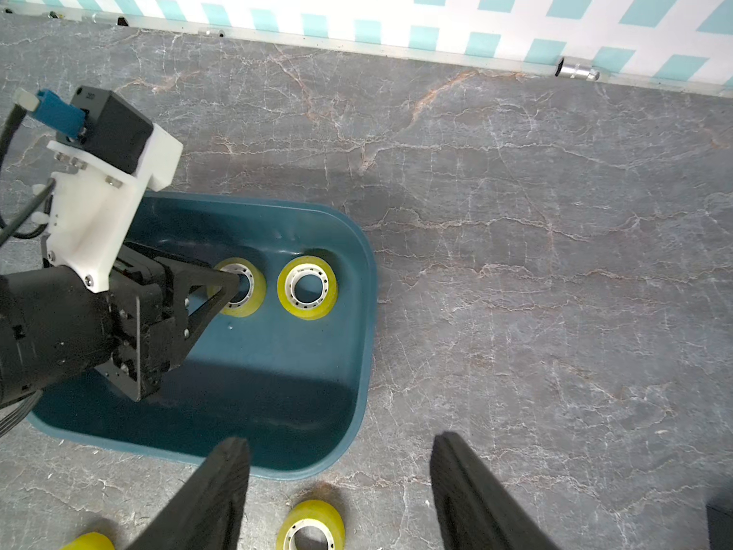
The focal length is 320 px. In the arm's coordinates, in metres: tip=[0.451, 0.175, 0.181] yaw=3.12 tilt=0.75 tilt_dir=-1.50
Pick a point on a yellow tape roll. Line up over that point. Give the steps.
Yellow tape roll: pixel (313, 514)
Going straight down, the gripper lands at: (356, 422)
Offset right in the picture ~ -0.034 m
Offset up in the picture ~ -0.063 m
Picture right, in the arm's axes = (cos(yaw), sin(yaw)) = (cos(3.12), sin(3.12)) = (-1.000, 0.022)
Picture up, in the arm's axes = (-sin(yaw), cos(yaw)) = (-0.022, -1.000)
Move = offset right * picture right + offset up * picture up = -0.034 * (-1.000, 0.022) + (-0.063) * (-0.022, -1.000) = (0.035, 0.062) m
New position = tip + move = (0.451, 0.175) + (0.035, 0.062) = (0.486, 0.237) m
Length of the move = sqrt(0.035**2 + 0.062**2) = 0.071 m
Lined up before moving (within 0.02 m)? 0.071 >= 0.02, so no
